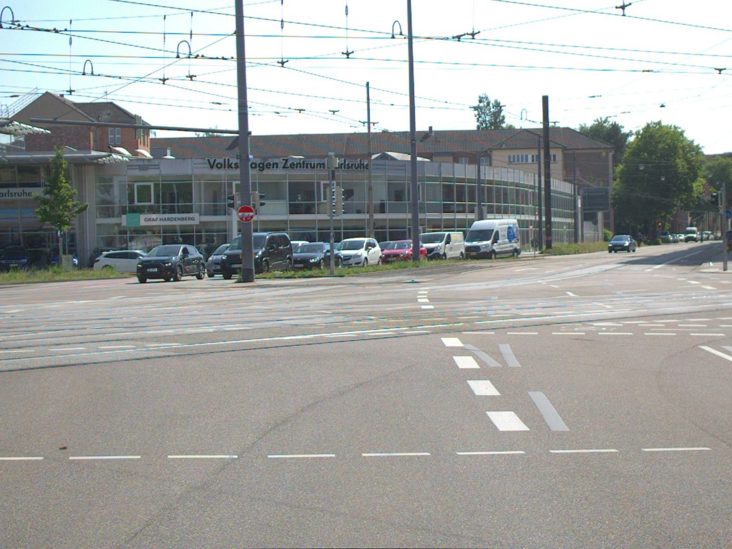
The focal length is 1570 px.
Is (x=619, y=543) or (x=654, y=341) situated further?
(x=654, y=341)

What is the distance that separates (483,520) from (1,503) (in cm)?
284

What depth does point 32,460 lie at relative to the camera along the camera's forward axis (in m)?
11.1

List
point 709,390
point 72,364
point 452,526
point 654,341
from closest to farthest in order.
point 452,526 < point 709,390 < point 72,364 < point 654,341

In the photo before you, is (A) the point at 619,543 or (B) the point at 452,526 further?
(B) the point at 452,526

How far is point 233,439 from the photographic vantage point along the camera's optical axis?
12.4 meters

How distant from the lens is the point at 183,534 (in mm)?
8315

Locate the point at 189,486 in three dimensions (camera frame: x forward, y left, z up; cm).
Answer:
(1001, 113, -134)

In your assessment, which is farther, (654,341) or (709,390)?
(654,341)

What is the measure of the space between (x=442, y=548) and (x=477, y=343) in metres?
14.1

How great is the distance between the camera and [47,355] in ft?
68.5

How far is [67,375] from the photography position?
17.7m

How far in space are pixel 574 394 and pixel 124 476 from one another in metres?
6.72

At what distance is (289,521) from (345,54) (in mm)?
26529

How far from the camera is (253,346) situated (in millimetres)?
21828

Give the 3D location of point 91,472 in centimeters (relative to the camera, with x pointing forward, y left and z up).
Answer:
(1055, 184, -132)

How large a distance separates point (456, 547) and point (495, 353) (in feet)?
41.2

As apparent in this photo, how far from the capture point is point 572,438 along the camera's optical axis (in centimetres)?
1253

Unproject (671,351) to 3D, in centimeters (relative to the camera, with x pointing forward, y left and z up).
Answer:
(2096, -408, -102)

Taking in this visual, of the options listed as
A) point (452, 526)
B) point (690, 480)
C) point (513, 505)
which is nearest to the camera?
point (452, 526)

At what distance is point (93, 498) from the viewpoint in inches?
374

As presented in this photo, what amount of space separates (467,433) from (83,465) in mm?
3417

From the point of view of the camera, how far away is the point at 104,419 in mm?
13781
